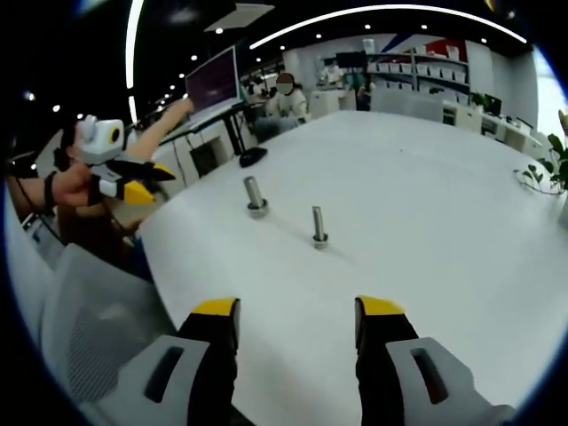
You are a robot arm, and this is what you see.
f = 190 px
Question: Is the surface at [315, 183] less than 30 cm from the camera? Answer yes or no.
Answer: no

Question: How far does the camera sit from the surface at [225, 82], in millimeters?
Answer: 568 mm

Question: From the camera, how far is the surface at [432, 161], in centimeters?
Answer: 36.2 cm

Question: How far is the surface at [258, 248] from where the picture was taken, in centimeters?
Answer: 26.3 cm

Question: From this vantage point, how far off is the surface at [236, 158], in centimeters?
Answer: 61.2 cm

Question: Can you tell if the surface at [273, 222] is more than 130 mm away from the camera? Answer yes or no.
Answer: yes

